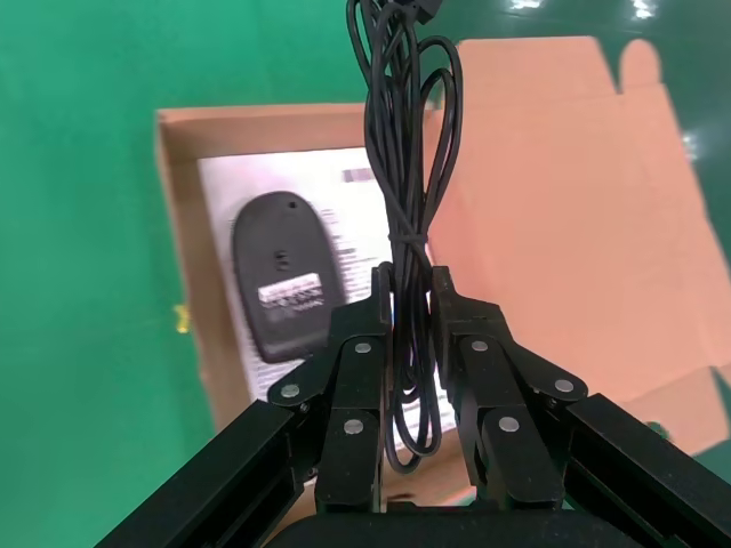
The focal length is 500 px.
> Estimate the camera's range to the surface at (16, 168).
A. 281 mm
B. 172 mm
A
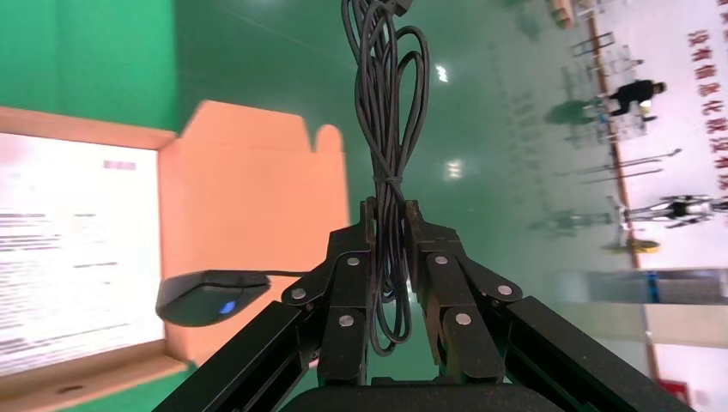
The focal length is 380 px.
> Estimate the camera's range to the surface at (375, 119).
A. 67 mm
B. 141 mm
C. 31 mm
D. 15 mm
B
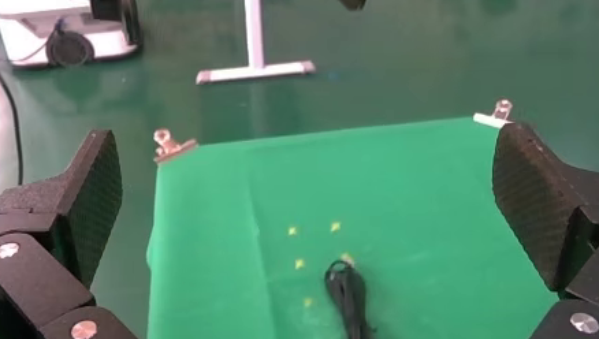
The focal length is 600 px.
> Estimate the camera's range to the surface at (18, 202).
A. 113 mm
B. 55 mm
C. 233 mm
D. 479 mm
A
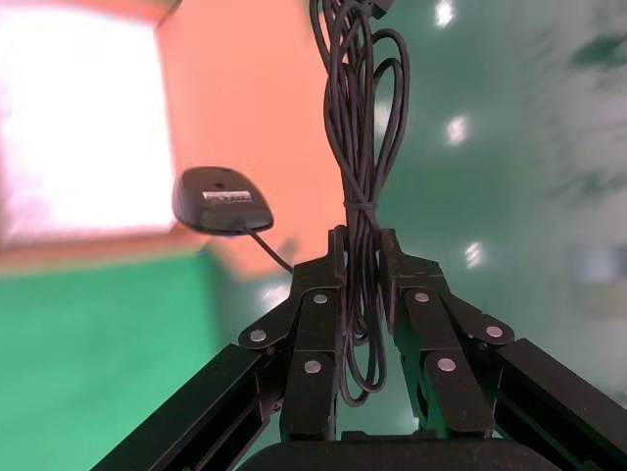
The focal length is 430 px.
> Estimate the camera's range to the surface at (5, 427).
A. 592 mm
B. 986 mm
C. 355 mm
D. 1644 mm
C
